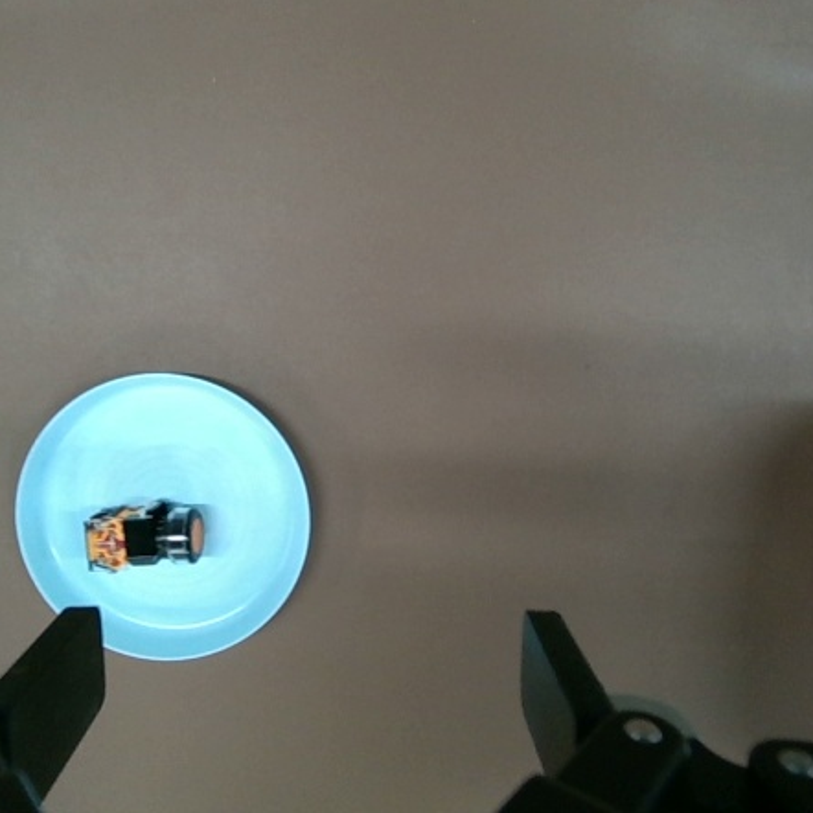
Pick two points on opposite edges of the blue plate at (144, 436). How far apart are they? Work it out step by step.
True size ≈ 18.6 cm
Edge pixels: (44, 428), (284, 601)
Size in pixels = √((284 − 44)² + (601 − 428)²) = 296 px
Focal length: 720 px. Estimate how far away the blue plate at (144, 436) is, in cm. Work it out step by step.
Distance from the camera = focal length × true size / size in pixels = 720 × 18.6 / 296 = 45.2 cm
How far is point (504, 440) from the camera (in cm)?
45.9
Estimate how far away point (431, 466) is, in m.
0.46
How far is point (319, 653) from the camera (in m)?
0.47
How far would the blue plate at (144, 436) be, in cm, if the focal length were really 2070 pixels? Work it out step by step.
Distance from the camera = focal length × true size / size in pixels = 2070 × 18.6 / 296 = 130.1 cm
